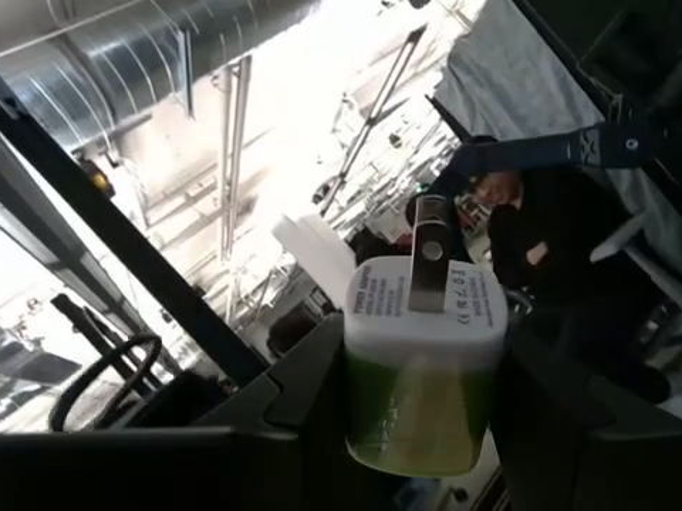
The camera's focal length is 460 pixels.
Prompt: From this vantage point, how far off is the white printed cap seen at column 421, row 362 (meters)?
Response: The depth is 0.080 m.

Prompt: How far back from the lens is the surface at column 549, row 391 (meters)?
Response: Roughly 0.066 m.

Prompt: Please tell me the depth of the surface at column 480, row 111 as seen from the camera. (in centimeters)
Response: About 194.6 cm.

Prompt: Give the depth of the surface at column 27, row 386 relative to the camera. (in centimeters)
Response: Its depth is about 269.0 cm.

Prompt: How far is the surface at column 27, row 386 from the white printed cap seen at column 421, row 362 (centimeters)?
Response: Roughly 322.4 cm.

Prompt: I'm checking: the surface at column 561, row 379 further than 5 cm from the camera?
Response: yes

